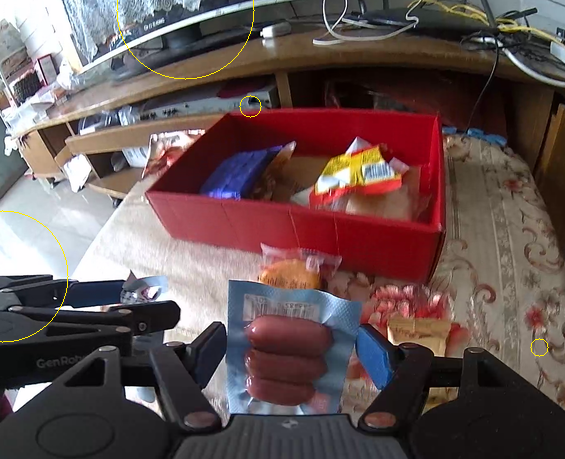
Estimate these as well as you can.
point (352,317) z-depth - 5.2 in.
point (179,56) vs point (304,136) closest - Point (304,136).
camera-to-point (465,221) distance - 10.6 in.
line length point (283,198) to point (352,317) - 9.0 in.
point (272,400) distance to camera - 5.0 in.
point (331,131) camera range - 14.3 in.
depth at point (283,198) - 13.7 in.
